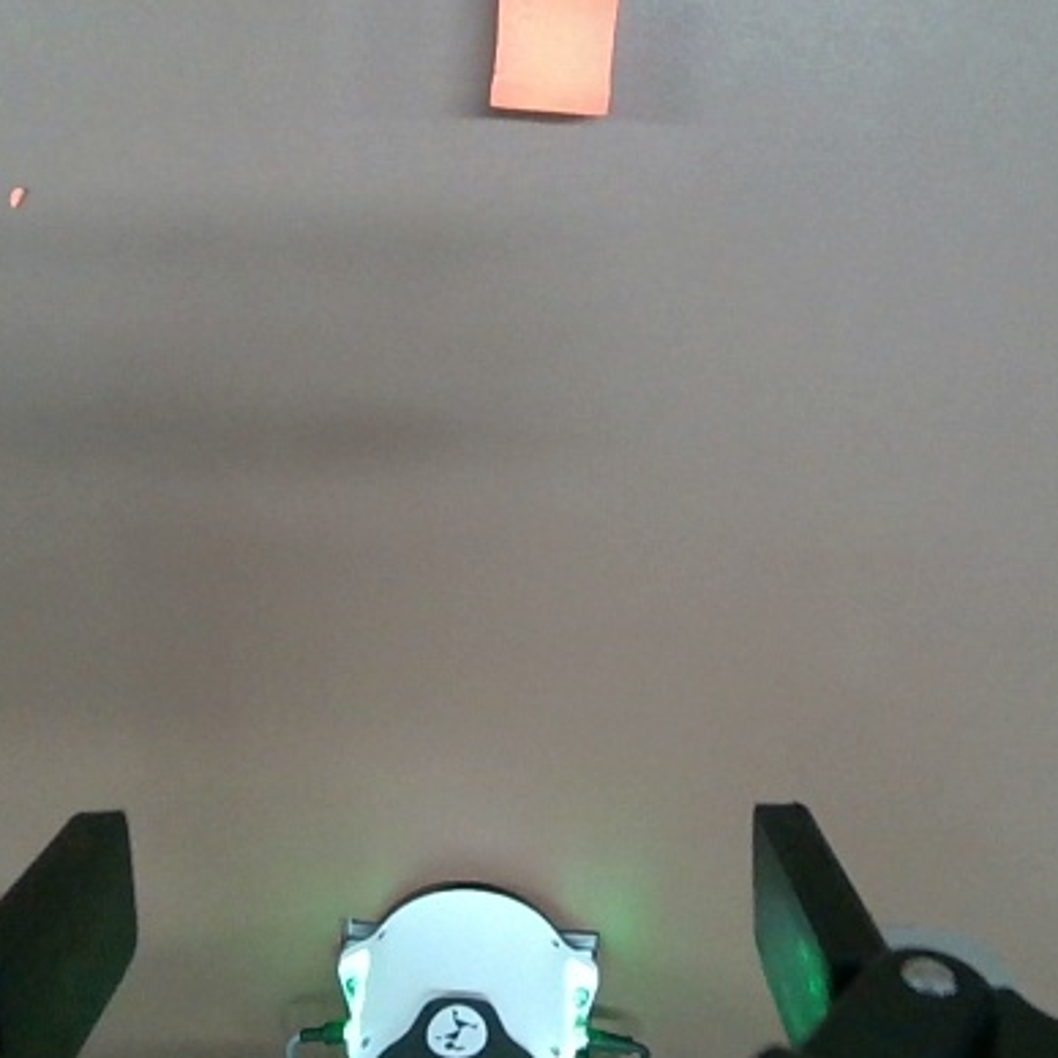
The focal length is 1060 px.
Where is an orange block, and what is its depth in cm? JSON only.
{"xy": [557, 23], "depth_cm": 52.1}
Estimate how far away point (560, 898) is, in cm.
76.8
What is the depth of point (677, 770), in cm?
72.7
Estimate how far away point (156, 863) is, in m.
0.773
